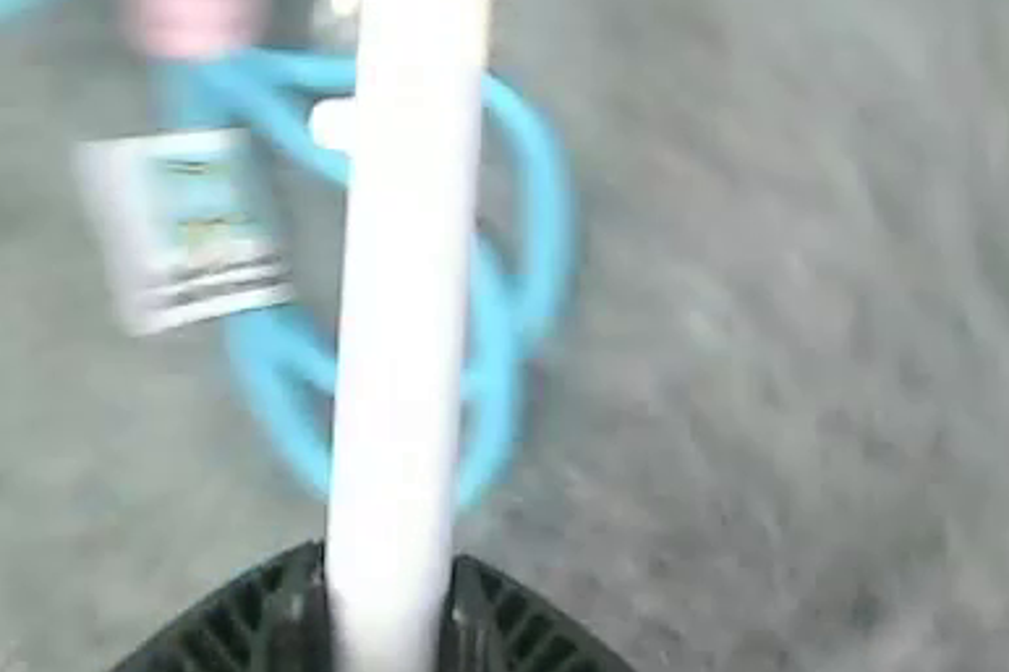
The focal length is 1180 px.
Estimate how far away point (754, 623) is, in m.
0.213
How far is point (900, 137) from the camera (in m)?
0.224
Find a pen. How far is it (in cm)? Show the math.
Position in the image: (416, 166)
Edge pixels: (343, 290), (466, 299)
Size in pixels = √((466 − 343)² + (299 − 290)²) = 123 px
Real size ≈ 1.3 cm
Distance from the camera = focal length × real size / size in pixels = 1180 × 1.3 / 123 = 12.5 cm
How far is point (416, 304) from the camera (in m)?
0.121
